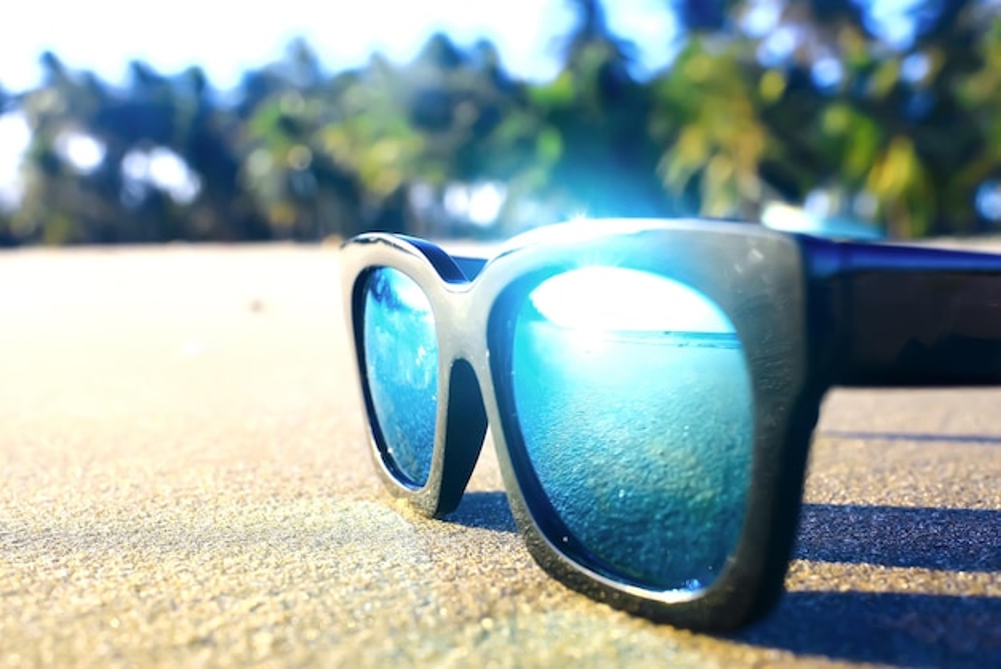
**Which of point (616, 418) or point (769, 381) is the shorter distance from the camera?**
point (769, 381)

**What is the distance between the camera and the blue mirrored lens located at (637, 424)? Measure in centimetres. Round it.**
24

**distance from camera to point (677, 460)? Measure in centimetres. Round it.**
23

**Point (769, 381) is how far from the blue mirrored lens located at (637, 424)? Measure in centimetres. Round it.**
4

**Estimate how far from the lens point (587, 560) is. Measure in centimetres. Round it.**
23

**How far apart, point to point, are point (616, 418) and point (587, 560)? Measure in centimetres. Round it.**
3

